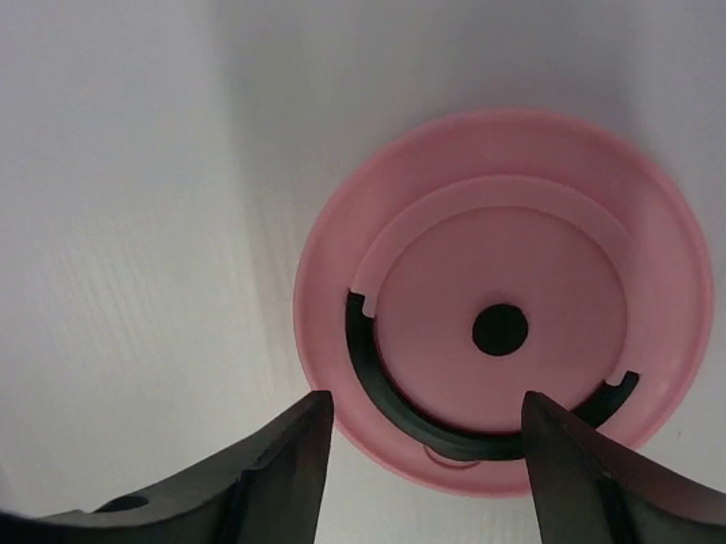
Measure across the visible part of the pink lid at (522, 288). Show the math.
Real size: about 12.0 cm
Edge pixels: (308, 377), (693, 218)
Size in the image = sqrt((693 - 308)^2 + (377 - 218)^2) = 417 px
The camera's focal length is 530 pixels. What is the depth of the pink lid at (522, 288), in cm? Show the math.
Distance = focal length * real size / size in the image = 530 * 12.0 / 417 = 15.3 cm
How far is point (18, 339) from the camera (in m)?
0.185
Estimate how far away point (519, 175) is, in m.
0.141
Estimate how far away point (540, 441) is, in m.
0.122
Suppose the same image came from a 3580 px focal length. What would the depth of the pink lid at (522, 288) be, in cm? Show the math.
Distance = focal length * real size / size in the image = 3580 * 12.0 / 417 = 103.0 cm
